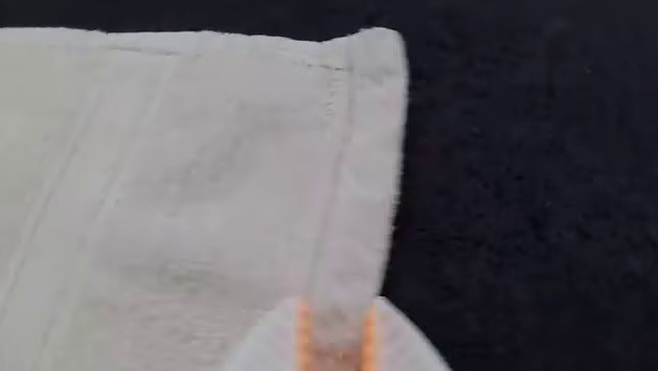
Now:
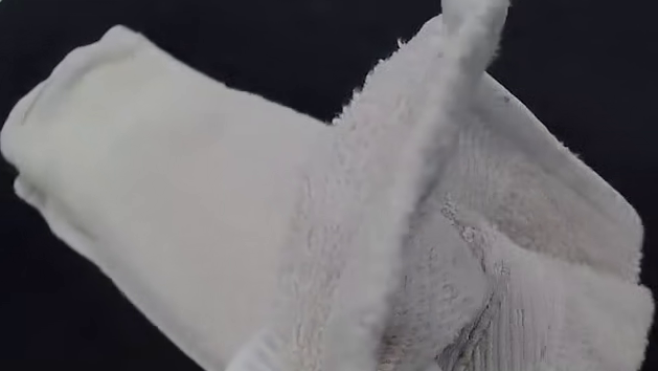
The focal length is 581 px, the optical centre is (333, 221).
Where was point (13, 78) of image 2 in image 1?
out of view
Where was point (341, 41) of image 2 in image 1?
out of view
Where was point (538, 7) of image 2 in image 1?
out of view
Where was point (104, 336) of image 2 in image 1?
out of view
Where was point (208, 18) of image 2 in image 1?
out of view
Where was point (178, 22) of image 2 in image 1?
out of view
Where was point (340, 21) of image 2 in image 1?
out of view
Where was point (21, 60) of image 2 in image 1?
out of view
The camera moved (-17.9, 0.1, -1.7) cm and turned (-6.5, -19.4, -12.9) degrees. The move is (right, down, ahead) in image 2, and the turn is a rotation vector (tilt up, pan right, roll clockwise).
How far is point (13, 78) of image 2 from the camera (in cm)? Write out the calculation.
In image 1: out of view, so can't triangulate
Depth ≈ 37.0 cm
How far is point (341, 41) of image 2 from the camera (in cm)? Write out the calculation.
In image 1: out of view, so can't triangulate
Depth ≈ 26.5 cm
